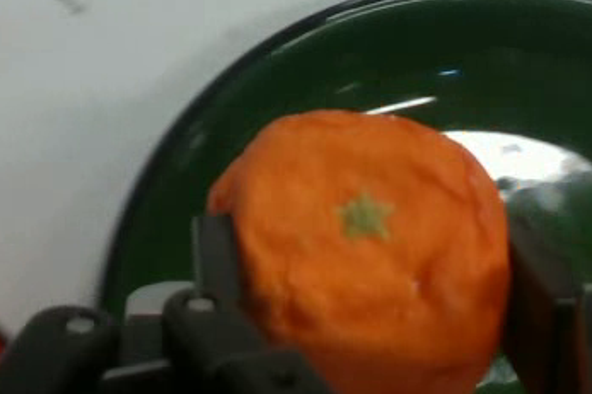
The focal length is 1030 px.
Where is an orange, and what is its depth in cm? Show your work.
Pixel: (360, 260)
Edge pixels: (251, 139), (494, 354)
Span in the image = √((494 − 251)² + (354 − 139)²) = 324 px
Actual span ≈ 5.1 cm
Distance from the camera = focal length × actual span / span in the image = 1030 × 5.1 / 324 = 16.2 cm
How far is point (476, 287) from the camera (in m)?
0.155
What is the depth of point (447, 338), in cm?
15.2
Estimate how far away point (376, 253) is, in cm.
15.7
